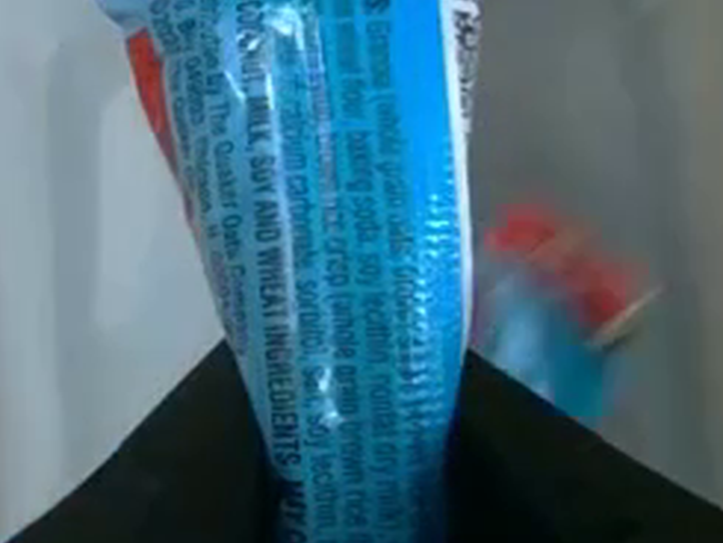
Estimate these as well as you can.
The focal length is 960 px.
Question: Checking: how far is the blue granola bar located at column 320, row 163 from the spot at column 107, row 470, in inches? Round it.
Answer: Roughly 1 inch.

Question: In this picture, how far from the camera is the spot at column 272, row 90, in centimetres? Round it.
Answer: Roughly 8 centimetres.

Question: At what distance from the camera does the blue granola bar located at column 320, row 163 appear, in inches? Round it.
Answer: Roughly 3 inches.

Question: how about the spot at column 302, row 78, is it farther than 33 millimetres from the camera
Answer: Yep.

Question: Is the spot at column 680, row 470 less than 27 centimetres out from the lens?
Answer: Yep.

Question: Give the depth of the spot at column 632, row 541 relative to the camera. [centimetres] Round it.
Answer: Roughly 6 centimetres.

